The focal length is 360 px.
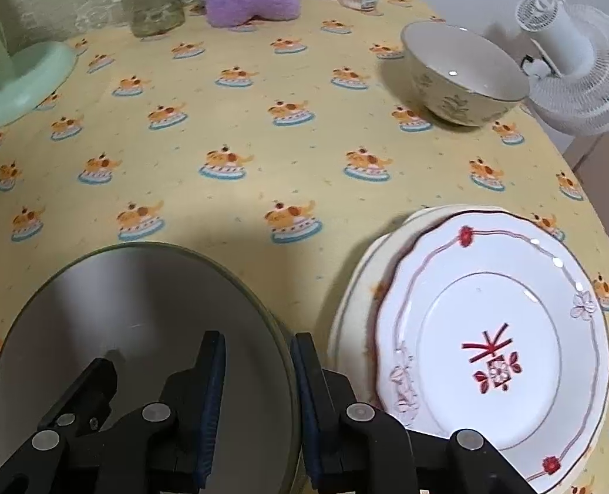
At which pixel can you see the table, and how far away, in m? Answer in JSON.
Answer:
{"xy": [199, 132], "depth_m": 0.297}

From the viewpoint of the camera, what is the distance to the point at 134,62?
0.348 metres

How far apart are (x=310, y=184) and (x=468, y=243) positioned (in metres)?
0.127

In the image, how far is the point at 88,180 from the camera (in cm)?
26.9

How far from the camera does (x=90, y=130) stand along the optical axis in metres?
0.297

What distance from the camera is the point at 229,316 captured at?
0.124m

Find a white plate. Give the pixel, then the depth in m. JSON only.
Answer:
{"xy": [493, 338], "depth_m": 0.202}

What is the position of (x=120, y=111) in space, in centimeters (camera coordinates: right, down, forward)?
(-17.9, -13.8, 31.0)

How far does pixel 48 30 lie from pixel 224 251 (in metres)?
0.476

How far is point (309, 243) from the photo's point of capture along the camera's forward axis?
25.2cm

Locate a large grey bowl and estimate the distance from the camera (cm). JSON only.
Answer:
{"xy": [141, 320], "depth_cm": 14.0}

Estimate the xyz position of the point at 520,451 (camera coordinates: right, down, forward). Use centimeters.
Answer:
(13.4, 11.9, 16.3)

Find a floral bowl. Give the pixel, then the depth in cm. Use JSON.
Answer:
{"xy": [464, 74], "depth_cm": 31.6}

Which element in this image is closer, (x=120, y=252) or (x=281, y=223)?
(x=120, y=252)

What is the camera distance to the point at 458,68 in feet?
1.034

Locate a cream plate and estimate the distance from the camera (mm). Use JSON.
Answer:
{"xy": [355, 297], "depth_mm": 194}

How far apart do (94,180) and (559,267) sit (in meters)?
0.367

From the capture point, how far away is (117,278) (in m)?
0.136

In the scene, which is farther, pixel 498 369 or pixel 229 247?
pixel 229 247

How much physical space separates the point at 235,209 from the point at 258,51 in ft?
0.700

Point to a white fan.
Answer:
[575,65]

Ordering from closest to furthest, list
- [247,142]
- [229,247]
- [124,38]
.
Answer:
1. [229,247]
2. [247,142]
3. [124,38]

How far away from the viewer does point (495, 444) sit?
171 mm
